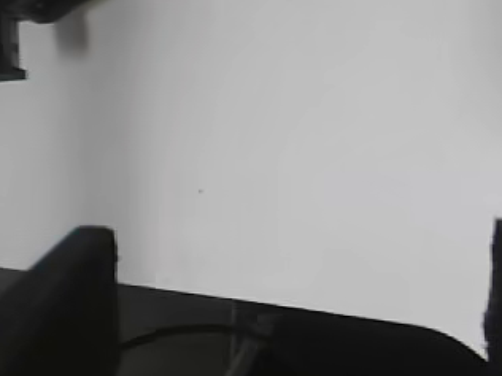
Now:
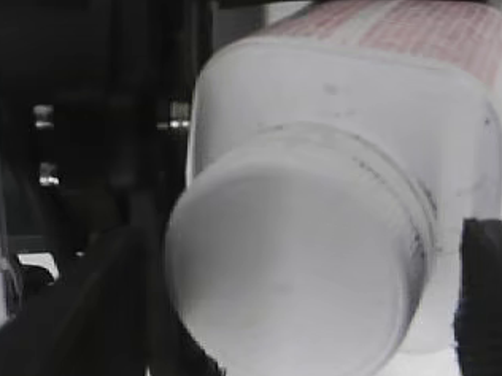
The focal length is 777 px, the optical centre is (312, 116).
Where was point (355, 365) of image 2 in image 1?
out of view
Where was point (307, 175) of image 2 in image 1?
out of view
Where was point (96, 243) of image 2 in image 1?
on the gripper
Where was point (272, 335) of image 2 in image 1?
out of view
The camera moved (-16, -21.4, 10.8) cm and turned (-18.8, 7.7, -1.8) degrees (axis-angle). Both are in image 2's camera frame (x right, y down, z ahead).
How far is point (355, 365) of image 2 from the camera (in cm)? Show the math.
In image 1: out of view, so can't triangulate
Depth: about 10.9 cm
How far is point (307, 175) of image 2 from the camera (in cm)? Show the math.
In image 1: out of view, so can't triangulate
Depth: about 10.6 cm
